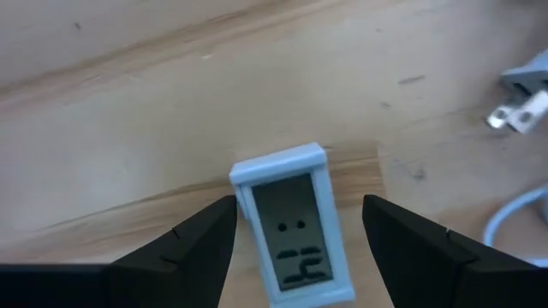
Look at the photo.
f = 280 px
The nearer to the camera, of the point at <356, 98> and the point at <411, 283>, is the point at <411, 283>.
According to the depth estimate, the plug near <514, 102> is 0.100 meters from the camera.
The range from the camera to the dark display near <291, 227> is 0.106 meters.
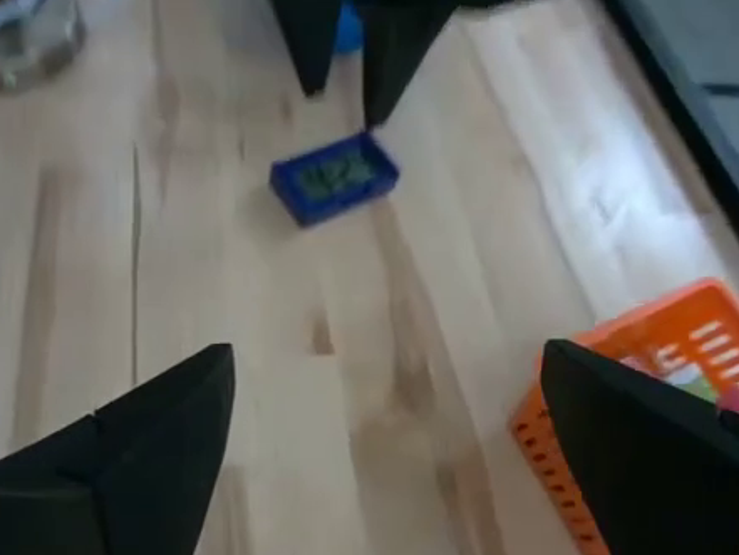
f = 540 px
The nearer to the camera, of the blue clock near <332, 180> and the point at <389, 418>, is the point at <389, 418>.
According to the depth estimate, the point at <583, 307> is 0.302 meters from the camera.
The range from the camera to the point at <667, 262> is 0.333 meters.
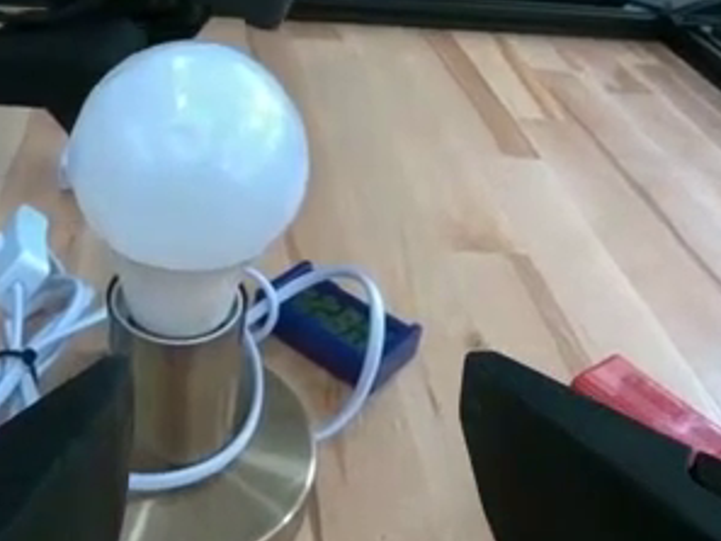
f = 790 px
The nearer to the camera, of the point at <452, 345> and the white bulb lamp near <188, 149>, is the white bulb lamp near <188, 149>.
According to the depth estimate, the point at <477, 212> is 0.441 meters from the camera.
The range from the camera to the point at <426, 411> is 0.319 meters.
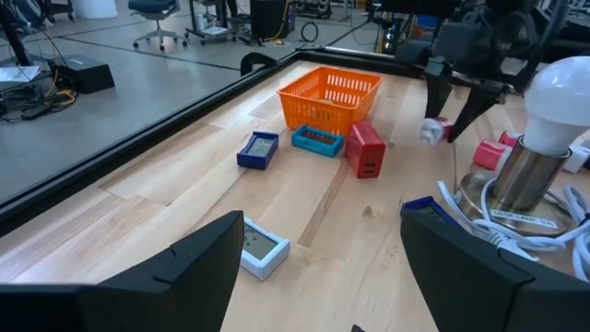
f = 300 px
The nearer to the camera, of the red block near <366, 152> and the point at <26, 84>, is the red block near <366, 152>.
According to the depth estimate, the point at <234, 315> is 0.205 meters from the camera.
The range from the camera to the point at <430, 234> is 0.087 meters.
